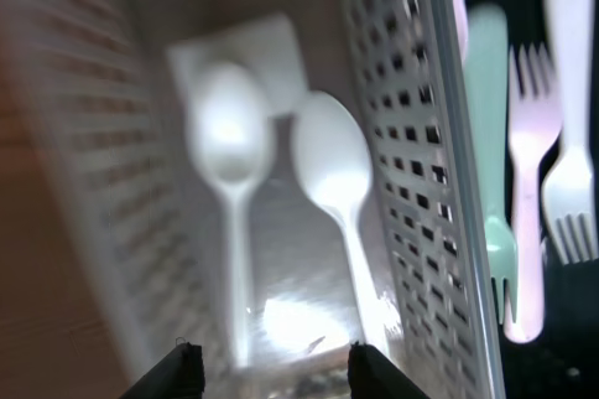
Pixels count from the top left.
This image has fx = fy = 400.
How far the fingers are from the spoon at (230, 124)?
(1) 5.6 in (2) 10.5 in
(1) 5.6 in

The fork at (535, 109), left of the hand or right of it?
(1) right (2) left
(1) right

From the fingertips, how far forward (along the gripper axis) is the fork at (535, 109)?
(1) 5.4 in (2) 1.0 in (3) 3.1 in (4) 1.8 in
(1) 5.4 in

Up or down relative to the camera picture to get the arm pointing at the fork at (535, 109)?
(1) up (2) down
(1) up

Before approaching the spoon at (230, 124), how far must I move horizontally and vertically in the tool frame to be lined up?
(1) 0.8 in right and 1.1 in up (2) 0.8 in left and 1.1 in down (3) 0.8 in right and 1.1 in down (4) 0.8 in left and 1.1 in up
(4) 0.8 in left and 1.1 in up

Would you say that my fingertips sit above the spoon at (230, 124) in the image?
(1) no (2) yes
(1) no

